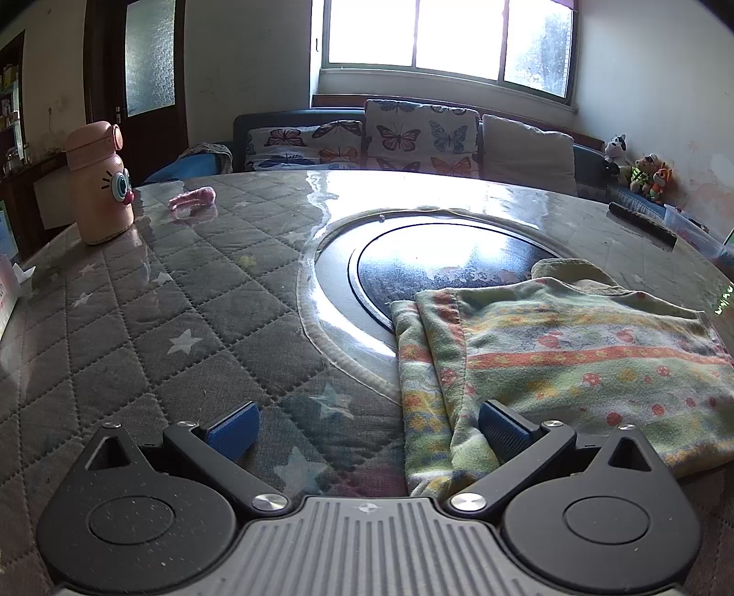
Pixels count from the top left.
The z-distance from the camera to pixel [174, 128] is 6 feet.
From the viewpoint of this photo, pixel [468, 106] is 7 feet away.
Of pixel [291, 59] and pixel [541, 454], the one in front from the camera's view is pixel [541, 454].
